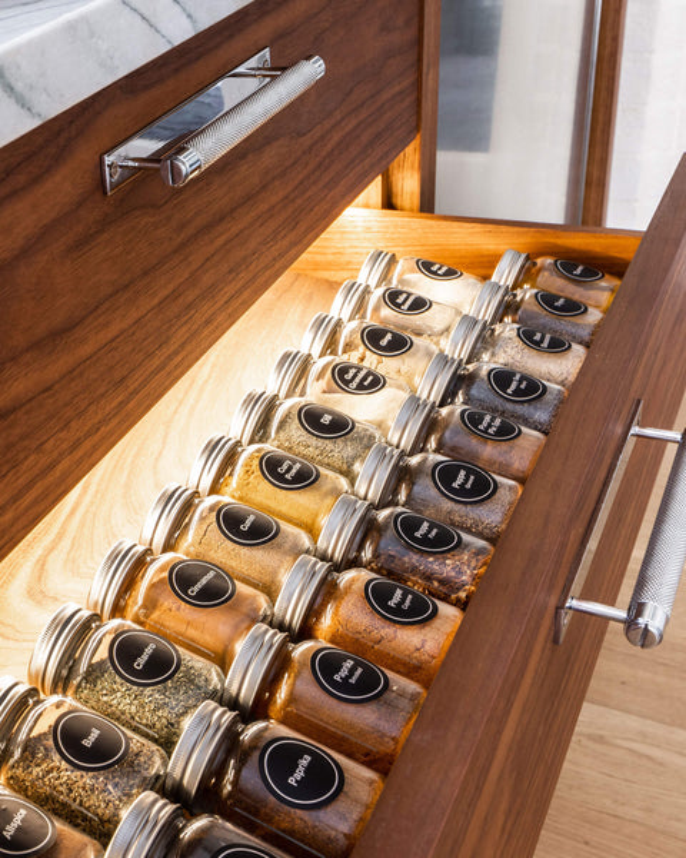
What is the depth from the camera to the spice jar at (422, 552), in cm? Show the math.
Edges: (333, 524), (479, 581)
Real span across the view ~ 13.1 cm
Span in pixels = sqrt((479 - 333)**2 + (581 - 524)**2) = 157 px
Focal length ~ 910 px
Depth = focal length * real span / span in pixels = 910 * 13.1 / 157 = 75.9 cm
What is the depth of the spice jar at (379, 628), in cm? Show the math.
Edges: (282, 585), (448, 649)
Real span across the view ~ 13.8 cm
Span in pixels = sqrt((448 - 282)**2 + (649 - 585)**2) = 178 px
Depth = focal length * real span / span in pixels = 910 * 13.8 / 178 = 70.6 cm
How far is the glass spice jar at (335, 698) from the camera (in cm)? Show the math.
Edges: (234, 657), (409, 731)
Real span across the view ~ 13.7 cm
Span in pixels = sqrt((409 - 234)**2 + (731 - 657)**2) = 190 px
Depth = focal length * real span / span in pixels = 910 * 13.7 / 190 = 65.6 cm
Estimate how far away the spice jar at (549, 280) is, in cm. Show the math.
Edges: (496, 265), (616, 292)
Real span across the view ~ 14.5 cm
Span in pixels = sqrt((616 - 496)**2 + (292 - 265)**2) = 123 px
Depth = focal length * real span / span in pixels = 910 * 14.5 / 123 = 107.3 cm
